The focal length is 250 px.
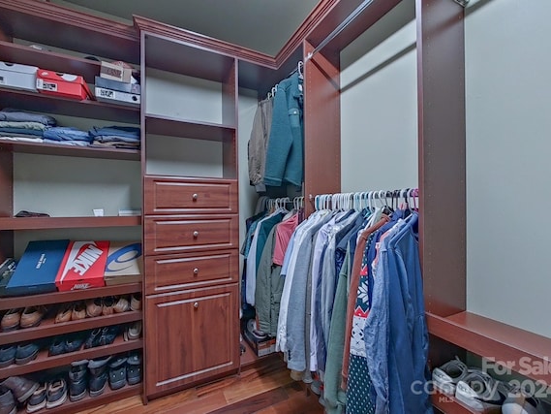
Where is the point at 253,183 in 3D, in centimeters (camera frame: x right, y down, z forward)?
(-16, -17, 181)

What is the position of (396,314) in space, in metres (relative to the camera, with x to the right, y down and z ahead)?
(0.39, 0.35, 0.82)

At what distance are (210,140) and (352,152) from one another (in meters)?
1.12

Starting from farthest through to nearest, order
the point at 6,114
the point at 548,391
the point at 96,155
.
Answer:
the point at 96,155 → the point at 6,114 → the point at 548,391

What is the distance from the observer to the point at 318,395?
1410 millimetres

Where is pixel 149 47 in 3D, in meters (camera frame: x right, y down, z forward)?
(-0.79, -1.00, 1.58)

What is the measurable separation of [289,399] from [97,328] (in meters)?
1.22

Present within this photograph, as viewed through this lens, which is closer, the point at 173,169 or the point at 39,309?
the point at 39,309

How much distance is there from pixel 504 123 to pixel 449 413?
984 mm

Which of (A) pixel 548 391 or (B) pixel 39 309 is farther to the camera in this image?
(B) pixel 39 309

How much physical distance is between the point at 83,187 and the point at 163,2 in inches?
52.2

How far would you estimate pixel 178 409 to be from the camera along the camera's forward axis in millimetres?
1426

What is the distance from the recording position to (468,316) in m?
0.95

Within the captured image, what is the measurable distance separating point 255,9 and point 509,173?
1.76m

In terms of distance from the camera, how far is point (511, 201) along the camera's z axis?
88cm

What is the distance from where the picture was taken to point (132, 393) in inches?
59.3

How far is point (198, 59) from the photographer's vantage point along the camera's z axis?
172cm

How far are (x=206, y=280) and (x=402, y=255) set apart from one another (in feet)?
3.84

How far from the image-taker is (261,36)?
6.60ft

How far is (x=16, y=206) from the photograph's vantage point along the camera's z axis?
59.2 inches

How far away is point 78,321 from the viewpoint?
1.37 m

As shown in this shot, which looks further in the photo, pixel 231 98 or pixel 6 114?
pixel 231 98

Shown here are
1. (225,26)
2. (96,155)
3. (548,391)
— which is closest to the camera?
(548,391)
